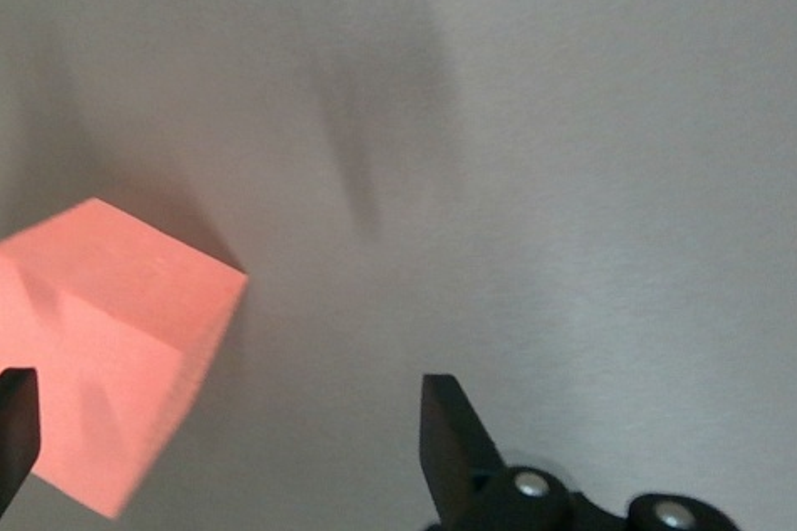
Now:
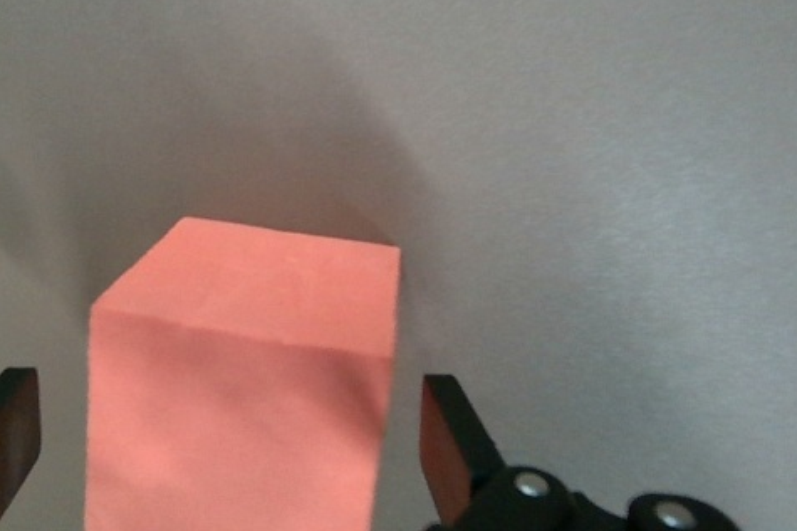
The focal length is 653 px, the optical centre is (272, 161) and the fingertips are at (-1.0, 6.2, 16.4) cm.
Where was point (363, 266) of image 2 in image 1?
[209, 282]
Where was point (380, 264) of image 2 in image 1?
[222, 285]
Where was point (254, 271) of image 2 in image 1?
[123, 259]
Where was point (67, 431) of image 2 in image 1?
out of view
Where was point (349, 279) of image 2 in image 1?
[192, 289]
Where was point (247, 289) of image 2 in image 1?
[110, 271]
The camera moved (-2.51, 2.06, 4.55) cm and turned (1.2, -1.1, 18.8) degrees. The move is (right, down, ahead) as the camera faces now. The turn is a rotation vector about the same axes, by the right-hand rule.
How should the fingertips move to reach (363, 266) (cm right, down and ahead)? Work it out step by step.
Match in image 1: (209, 282)
Lens distortion: small
With the camera's turn undone = (209, 282) rotated by (-1.2, 1.1, -18.8) degrees = (266, 308)
Disparity in x = 266 − 363 = -97 px
Pixels from centre = 266 − 272 = -6 px
Depth = (focal length × move right − pixels from centre × move ahead) / disparity = (653 × (-2.51) − (-6) × 4.55) / (-97) = (-1639.03 − (-27.3)) / (-97) = -1611.73 / (-97) = 16.6 cm
Right of the camera = (x − centre x) × depth / focal length = (363 − 272) × 16.6 / 653 = 2.3 cm
Down from the camera = (y − centre y) × depth / focal length = (266 − 161) × 16.6 / 653 = 2.7 cm
From the fingertips = (right, down, depth) − fingertips = (2.3, 2.7, 16.6) − (-1.0, 6.2, 16.4) = (3.3, -3.5, 0.2) cm
Would the fingertips close on that exact spot? no
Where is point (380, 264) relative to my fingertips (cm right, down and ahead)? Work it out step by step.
Match in image 1: (222, 285)
Lens distortion: small
With the camera's turn undone = (222, 285) rotated by (-1.2, 1.1, -18.8) degrees = (279, 306)
Disparity in x = 279 − 380 = -101 px
Pixels from centre = 279 − 272 = 7 px
Depth = (focal length × move right − pixels from centre × move ahead) / disparity = (653 × (-2.51) − 7 × 4.55) / (-101) = (-1639.03 − 31.85) / (-101) = -1670.88 / (-101) = 16.5 cm
Right of the camera = (x − centre x) × depth / focal length = (380 − 272) × 16.5 / 653 = 2.7 cm
Down from the camera = (y − centre y) × depth / focal length = (264 − 161) × 16.5 / 653 = 2.6 cm
From the fingertips = (right, down, depth) − fingertips = (2.7, 2.6, 16.5) − (-1.0, 6.2, 16.4) = (3.7, -3.6, 0.1) cm
Would the fingertips close on that exact spot? no
